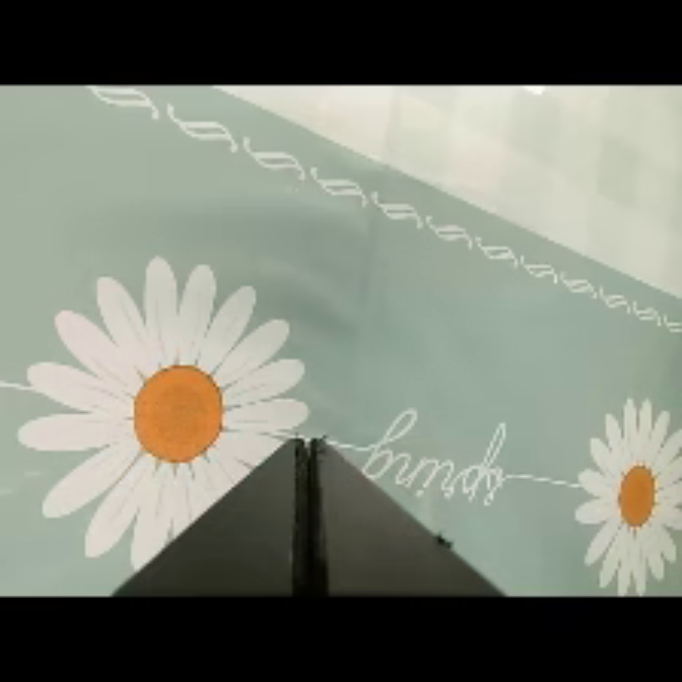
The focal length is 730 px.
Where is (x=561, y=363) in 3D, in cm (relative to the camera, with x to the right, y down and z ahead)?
(13.8, 0.6, 41.5)

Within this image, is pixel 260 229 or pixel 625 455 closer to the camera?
pixel 260 229

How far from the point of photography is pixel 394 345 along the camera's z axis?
0.347m

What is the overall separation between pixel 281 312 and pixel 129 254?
6.9 centimetres

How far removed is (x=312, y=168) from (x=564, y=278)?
0.177m

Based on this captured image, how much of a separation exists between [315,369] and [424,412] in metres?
0.068

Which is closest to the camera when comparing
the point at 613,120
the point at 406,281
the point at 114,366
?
the point at 114,366

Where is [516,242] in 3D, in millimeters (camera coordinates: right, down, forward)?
(107, -60, 394)

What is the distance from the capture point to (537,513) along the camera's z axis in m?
0.404

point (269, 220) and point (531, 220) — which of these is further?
point (531, 220)

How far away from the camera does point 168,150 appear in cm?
28.4

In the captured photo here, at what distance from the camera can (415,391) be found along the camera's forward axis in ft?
1.162

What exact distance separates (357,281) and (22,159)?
0.149 meters

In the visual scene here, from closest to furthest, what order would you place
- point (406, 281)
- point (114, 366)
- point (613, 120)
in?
1. point (114, 366)
2. point (406, 281)
3. point (613, 120)

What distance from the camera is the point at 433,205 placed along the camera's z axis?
0.362 m

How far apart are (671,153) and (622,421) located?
18.0 cm

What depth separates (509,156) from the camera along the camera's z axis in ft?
1.287

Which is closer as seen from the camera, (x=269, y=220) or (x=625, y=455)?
(x=269, y=220)

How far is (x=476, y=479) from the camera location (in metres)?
0.377

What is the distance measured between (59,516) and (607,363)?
12.76 inches

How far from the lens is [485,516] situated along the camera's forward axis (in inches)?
15.00

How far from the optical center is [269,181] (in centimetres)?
30.9

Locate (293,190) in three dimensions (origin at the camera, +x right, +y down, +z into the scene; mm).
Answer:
(-10, -70, 316)
